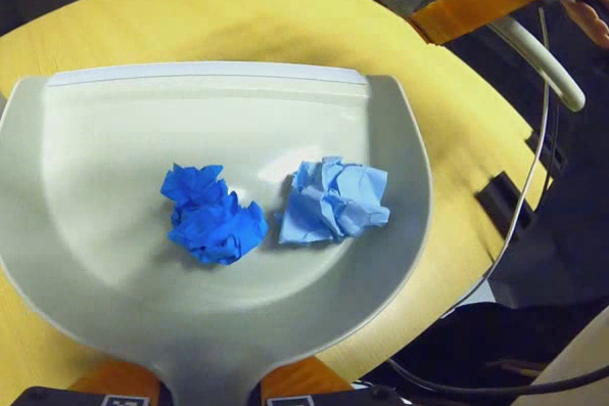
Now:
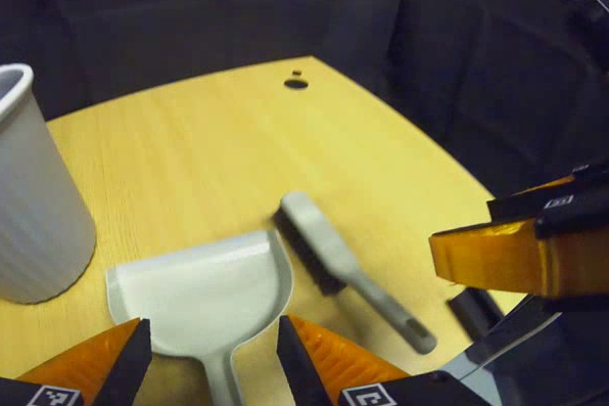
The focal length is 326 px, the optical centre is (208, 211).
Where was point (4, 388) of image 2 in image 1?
on the gripper
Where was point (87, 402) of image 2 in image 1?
on the gripper
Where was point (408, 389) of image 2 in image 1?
on the gripper
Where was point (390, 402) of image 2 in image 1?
on the gripper
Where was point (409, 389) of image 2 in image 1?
on the gripper
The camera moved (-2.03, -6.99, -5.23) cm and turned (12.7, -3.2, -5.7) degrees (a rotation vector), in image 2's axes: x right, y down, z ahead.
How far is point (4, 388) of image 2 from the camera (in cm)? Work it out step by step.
In image 1: it moves with the camera, so can't triangulate
Depth by eye ≈ 6.7 cm
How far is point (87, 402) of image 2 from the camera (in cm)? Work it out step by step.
In image 1: it moves with the camera, so can't triangulate
Depth by eye ≈ 7.5 cm
